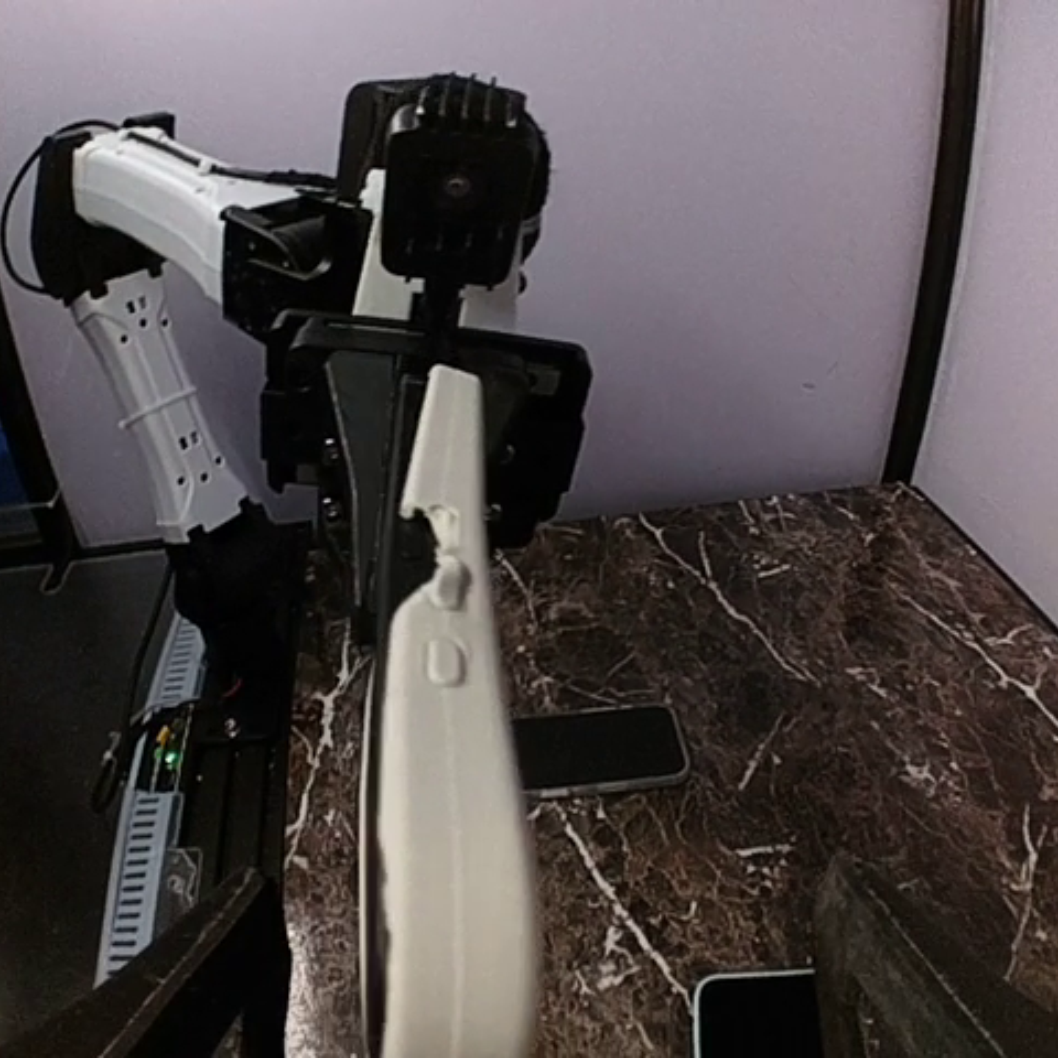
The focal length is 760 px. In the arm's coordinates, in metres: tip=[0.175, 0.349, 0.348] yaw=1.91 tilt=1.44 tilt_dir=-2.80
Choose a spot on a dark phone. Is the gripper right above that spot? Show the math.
Dark phone: pixel (602, 750)
Where the gripper would land: below the image
Gap right in the image: about 0.042 m
Gap up in the image: about 0.308 m
Image right, in the arm's axes = (cos(yaw), sin(yaw)) = (cos(1.91), sin(1.91)) = (-0.333, 0.943)
Image up, in the arm's axes = (-sin(yaw), cos(yaw)) = (-0.943, -0.333)
Move = gap right * image right + gap up * image up = 0.042 * (-0.333, 0.943) + 0.308 * (-0.943, -0.333) = (-0.304, -0.063) m
New position = tip + move = (0.175, 0.349) + (-0.304, -0.063) = (-0.129, 0.286) m
Length of the move = sqrt((-0.304)^2 + (-0.063)^2) = 0.310 m
Lined up (within 0.02 m)? 0.310 >= 0.02, so no
